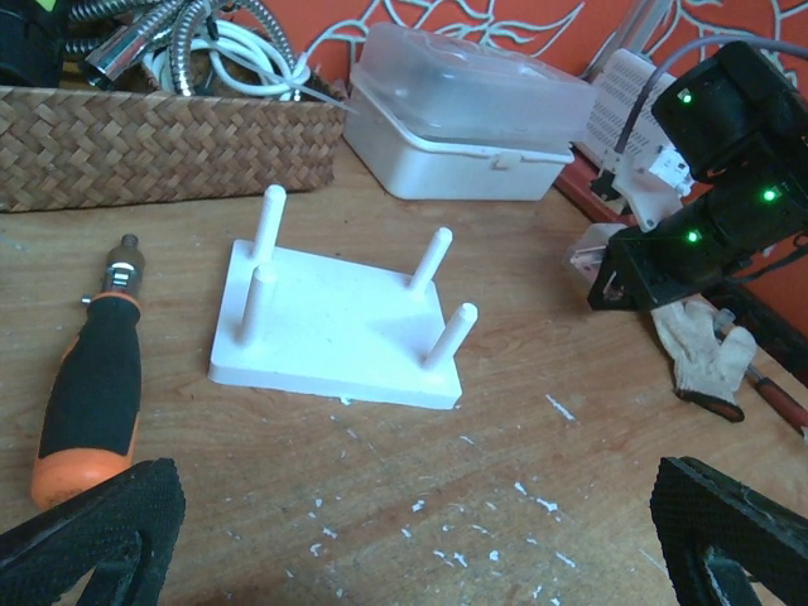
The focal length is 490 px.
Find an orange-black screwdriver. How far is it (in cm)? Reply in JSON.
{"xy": [96, 379], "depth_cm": 22.3}
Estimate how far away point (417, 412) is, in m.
0.33
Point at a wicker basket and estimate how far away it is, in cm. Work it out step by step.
Location: (152, 145)
Edges: (172, 96), (172, 201)
Span in the image = 201 - 96 = 105 px
Physical span ~ 7.7 cm
Depth = focal length * physical span / span in the image = 490 * 7.7 / 105 = 35.9 cm
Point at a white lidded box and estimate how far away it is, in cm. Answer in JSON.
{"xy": [467, 114], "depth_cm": 48.2}
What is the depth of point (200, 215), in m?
0.39
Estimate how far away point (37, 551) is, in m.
0.06
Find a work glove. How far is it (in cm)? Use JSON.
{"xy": [702, 354], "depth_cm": 49.7}
